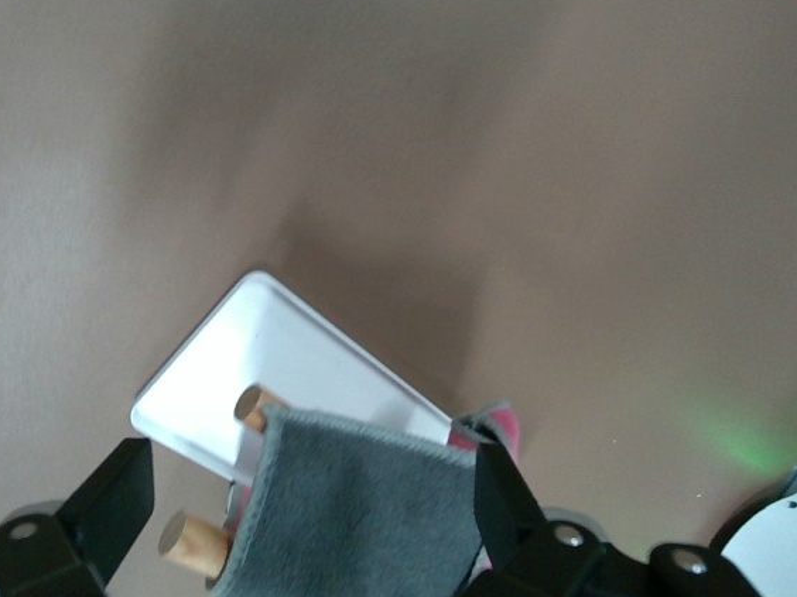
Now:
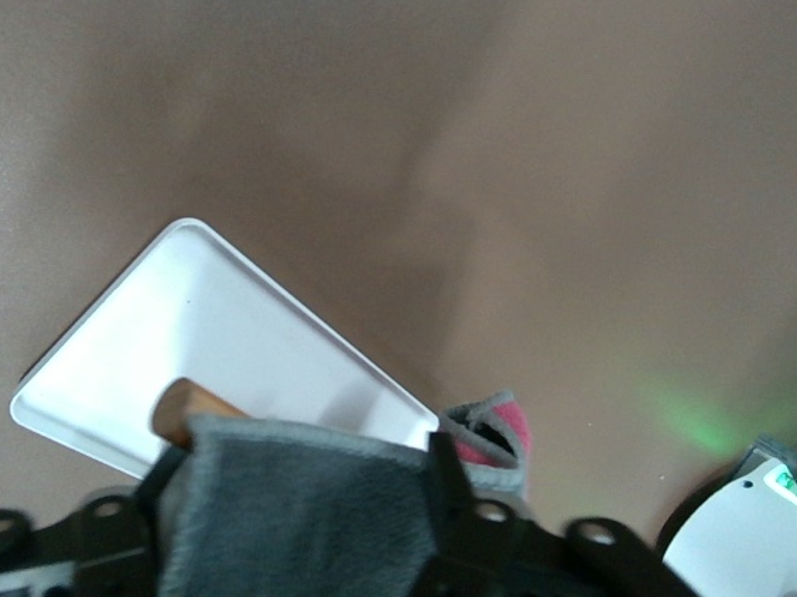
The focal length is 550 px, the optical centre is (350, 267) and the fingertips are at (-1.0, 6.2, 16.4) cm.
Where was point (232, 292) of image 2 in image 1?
[290, 329]
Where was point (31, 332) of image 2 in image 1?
[143, 360]
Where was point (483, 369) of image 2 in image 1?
[505, 389]
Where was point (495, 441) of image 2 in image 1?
[489, 436]
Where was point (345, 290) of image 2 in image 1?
[380, 323]
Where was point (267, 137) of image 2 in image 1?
[313, 209]
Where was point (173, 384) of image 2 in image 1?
[247, 389]
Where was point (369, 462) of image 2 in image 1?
[400, 449]
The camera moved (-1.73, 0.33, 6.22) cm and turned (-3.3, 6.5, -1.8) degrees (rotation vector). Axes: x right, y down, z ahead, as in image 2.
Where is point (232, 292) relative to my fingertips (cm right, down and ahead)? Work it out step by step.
Same point in image 1: (290, 329)
Lens distortion: small
With the camera's turn undone = (290, 329) rotated by (3.3, -6.5, 1.8) degrees = (225, 295)
Shift in x = 225 - 232 = -7 px, too small to triangulate
Estimated depth ≈ 23.1 cm
Right of the camera = (x - centre x) · depth / focal length = (232 - 350) · 23.1 / 550 = -5.0 cm
Down from the camera = (y - centre y) · depth / focal length = (292 - 267) · 23.1 / 550 = 1.1 cm
From the fingertips = (right, down, depth) - fingertips = (-5.0, 1.1, 23.1) - (-1.0, 6.2, 16.4) = (-4.0, -5.1, 6.7) cm
Between the fingers? no
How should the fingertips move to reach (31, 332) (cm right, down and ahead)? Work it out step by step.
Same point in image 1: (143, 360)
Lens distortion: small
With the camera's turn undone = (143, 360) rotated by (3.3, -6.5, 1.8) degrees = (68, 324)
Shift in x = 68 - 31 = 37 px
Pixels from centre = 68 - 350 = -282 px
Depth = (focal length · move right - pixels from centre · move ahead) / shift = (550 · (-1.73) - (-282) · 6.22) / 37 = (-951.5 - (-1754.04)) / 37 = 802.54 / 37 = 21.7 cm
Right of the camera ≈ -12.8 cm
Down from the camera ≈ 2.6 cm
From the fingertips = (right, down, depth) - fingertips = (-12.8, 2.6, 21.7) - (-1.0, 6.2, 16.4) = (-11.8, -3.6, 5.3) cm
Between the fingers? no
